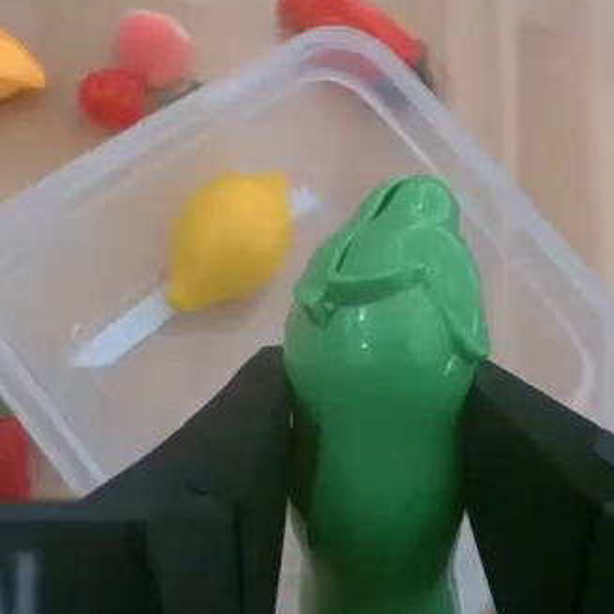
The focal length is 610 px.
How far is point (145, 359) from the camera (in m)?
0.23
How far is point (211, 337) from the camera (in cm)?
24.2
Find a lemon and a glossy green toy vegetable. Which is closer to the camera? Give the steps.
Lemon: pixel (231, 237), depth ~ 21.6 cm
Glossy green toy vegetable: pixel (385, 335), depth ~ 8.6 cm
Compare the depths: 8.6 < 21.6
Closer to the camera: glossy green toy vegetable
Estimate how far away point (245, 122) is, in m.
0.28
